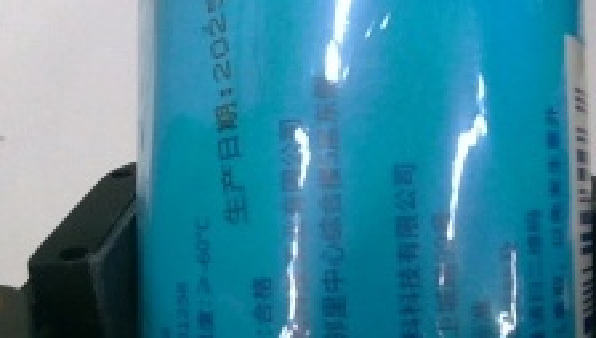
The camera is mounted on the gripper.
Range to the surface at (83, 174)?
Answer: 26.4 centimetres
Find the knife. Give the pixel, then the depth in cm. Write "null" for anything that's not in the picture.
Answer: null
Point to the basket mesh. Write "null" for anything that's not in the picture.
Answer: null
